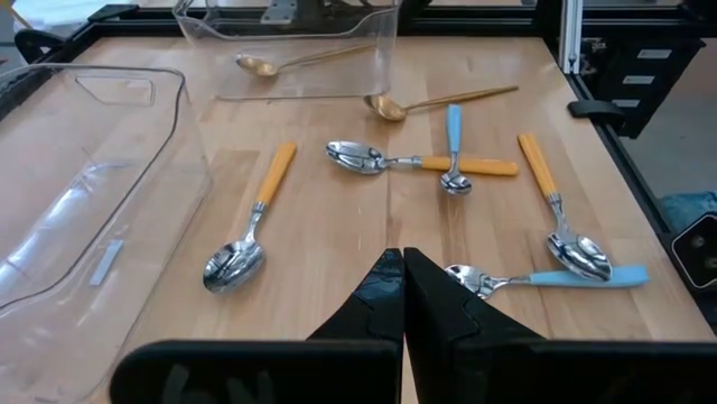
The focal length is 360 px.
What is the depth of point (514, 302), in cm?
27.2
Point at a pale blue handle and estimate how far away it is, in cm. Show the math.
Location: (631, 276)
Edge pixels: (530, 283), (648, 275)
Apparent size = √((648 − 530)² + (283 − 275)²) = 118 px
Real size ≈ 9.0 cm
Distance from the camera = focal length × real size / apparent size = 360 × 9.0 / 118 = 27.5 cm
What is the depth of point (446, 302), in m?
0.071
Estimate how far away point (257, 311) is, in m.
0.272
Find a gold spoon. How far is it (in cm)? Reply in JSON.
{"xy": [394, 112], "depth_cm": 42.1}
